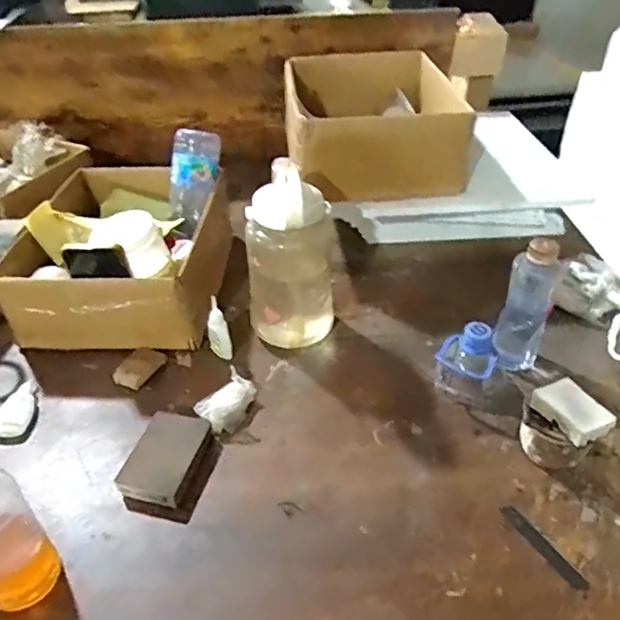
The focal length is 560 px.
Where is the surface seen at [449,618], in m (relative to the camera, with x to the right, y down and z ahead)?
(0.124, 0.273, 0.497)

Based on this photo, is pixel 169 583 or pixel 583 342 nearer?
pixel 169 583

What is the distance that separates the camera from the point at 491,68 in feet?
3.549

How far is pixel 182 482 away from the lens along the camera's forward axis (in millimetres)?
588

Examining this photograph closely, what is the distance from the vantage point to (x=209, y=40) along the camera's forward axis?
1.018m

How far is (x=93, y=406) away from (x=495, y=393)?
0.491 meters

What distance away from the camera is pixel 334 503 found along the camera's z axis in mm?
585

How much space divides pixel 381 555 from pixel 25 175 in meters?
0.783

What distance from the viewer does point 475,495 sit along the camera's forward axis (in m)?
0.592

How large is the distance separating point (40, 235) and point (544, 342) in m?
0.721

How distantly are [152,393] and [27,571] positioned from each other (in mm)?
262

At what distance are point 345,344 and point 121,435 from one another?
0.992 feet

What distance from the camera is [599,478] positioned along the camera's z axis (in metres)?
0.595

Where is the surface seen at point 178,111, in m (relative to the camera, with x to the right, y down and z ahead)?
(-0.279, -0.420, 1.187)

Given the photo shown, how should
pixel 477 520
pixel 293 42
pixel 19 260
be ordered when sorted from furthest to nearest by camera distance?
1. pixel 293 42
2. pixel 19 260
3. pixel 477 520

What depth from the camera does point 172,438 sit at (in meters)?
0.619

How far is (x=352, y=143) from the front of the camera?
2.489 feet

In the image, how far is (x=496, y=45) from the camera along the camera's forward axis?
3.535 ft

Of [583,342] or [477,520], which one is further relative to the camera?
[583,342]

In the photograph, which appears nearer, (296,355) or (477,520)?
(477,520)

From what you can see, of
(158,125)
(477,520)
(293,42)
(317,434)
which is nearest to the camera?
(477,520)

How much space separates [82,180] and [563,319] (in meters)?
0.763

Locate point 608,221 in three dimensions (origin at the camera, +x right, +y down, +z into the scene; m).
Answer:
(0.935, -0.277, 1.756)
